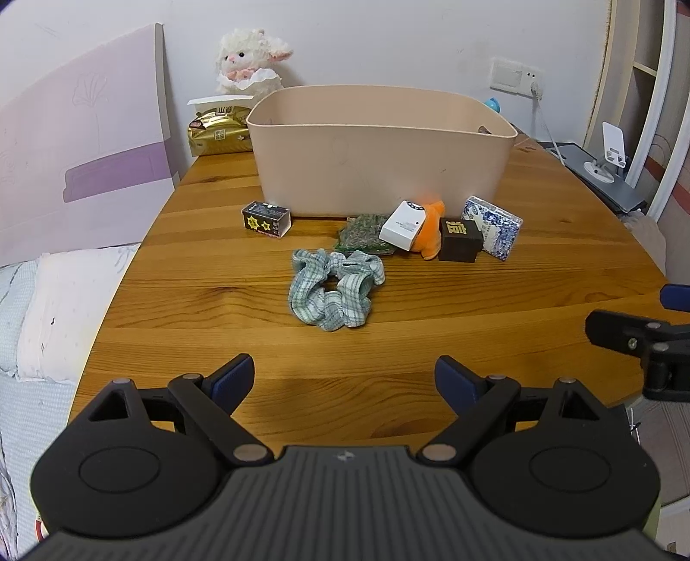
how far apart the white plush lamb at <248, 61> and the white box at <403, 225>
(Unit: millimetres) Leave out the unit.
474
depth from camera for the blue-white patterned box at <491, 226>
(Unit: millimetres) Leave out the unit.
298
Roughly how far is the orange plush at <431, 231> from the blue-white patterned box at <491, 226> in the actual scene, in millimetres? Leave out the unit.
66
